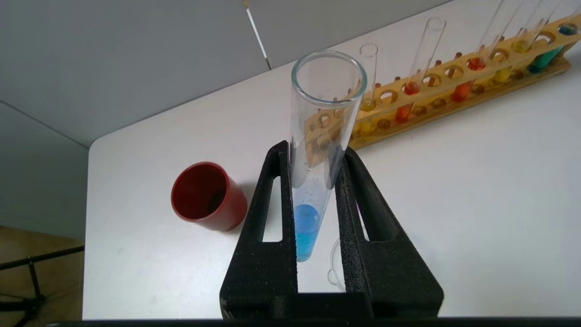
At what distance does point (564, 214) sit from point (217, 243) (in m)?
0.46

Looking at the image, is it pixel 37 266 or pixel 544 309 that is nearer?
pixel 544 309

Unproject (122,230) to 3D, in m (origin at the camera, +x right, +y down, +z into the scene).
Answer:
(-0.276, 0.115, 0.486)

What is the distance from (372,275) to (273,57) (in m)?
0.52

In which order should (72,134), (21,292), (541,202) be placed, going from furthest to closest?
(21,292), (72,134), (541,202)

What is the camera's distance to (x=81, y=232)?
97.6cm

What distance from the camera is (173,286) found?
0.43 m

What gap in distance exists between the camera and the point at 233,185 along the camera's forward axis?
394 mm

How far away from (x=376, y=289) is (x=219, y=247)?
1.318 feet

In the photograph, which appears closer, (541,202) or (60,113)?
(541,202)

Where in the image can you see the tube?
(305, 227)

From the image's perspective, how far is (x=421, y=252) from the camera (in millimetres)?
377

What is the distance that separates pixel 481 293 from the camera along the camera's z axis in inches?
13.56

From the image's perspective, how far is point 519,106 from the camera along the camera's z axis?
1.422 feet

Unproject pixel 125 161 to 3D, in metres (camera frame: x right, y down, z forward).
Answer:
(-0.303, 0.000, 0.546)

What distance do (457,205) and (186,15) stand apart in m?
0.47

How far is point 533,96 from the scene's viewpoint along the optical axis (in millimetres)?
436

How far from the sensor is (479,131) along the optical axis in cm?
43.0
